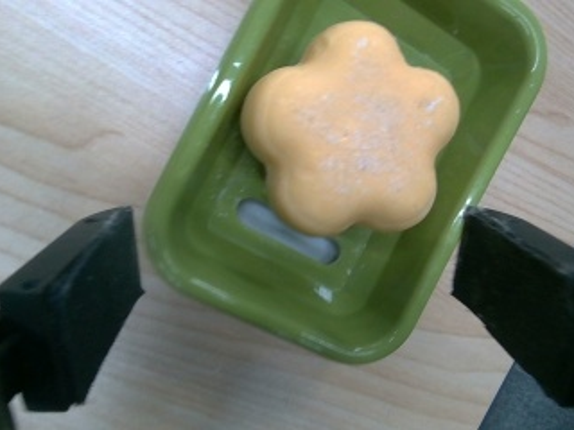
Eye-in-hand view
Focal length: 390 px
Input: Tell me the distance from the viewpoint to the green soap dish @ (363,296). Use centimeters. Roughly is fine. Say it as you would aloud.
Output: Fifteen centimetres
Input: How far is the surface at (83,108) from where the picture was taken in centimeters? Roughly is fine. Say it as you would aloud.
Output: Thirteen centimetres
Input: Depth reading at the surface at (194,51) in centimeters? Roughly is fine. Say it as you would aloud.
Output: Fourteen centimetres
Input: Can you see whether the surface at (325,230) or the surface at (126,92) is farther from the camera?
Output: The surface at (126,92)
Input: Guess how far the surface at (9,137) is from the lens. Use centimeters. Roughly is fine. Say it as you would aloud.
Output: Thirteen centimetres
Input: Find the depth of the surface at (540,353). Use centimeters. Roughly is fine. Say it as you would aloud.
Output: Seven centimetres
